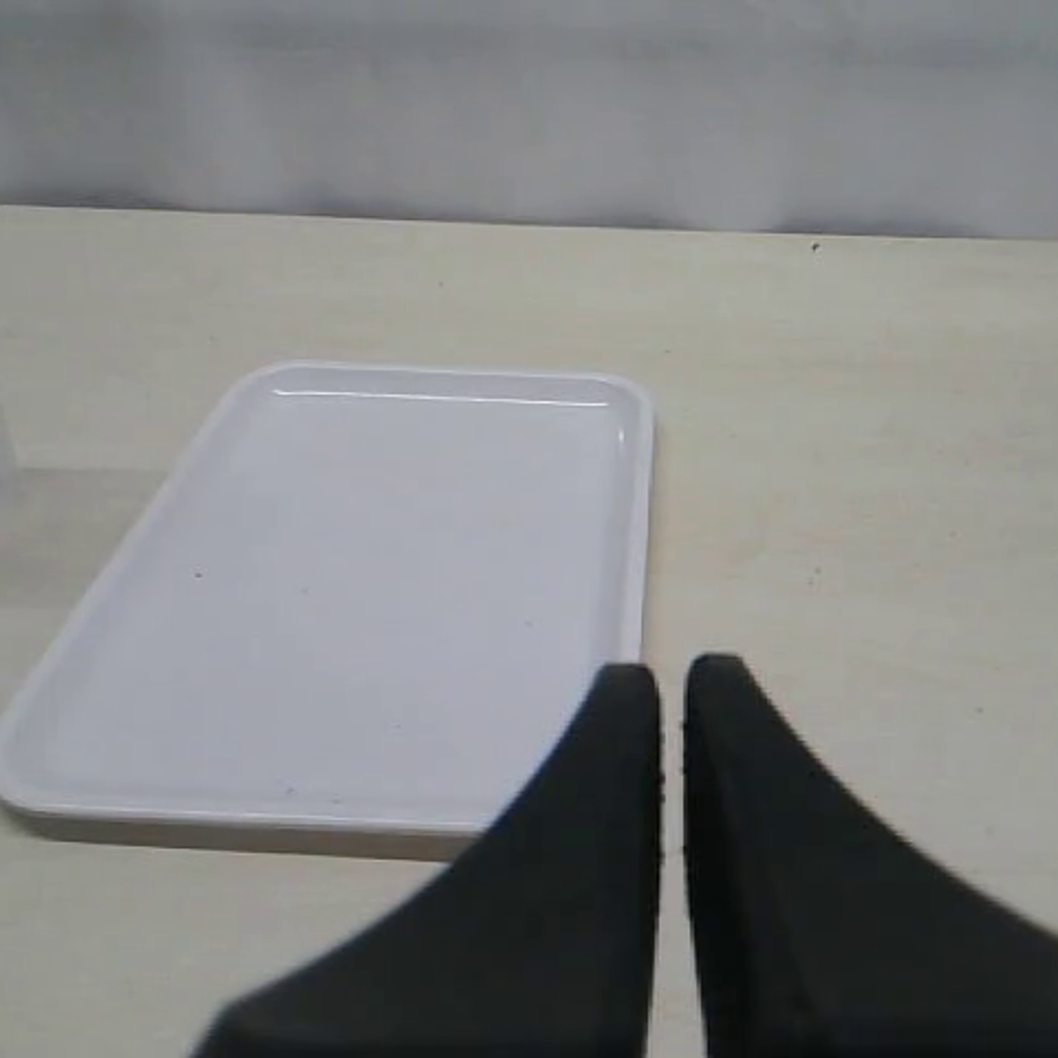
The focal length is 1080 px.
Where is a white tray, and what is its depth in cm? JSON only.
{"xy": [358, 616], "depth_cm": 40.5}
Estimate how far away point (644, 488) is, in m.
0.47
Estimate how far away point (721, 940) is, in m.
0.09
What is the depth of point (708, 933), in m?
0.10
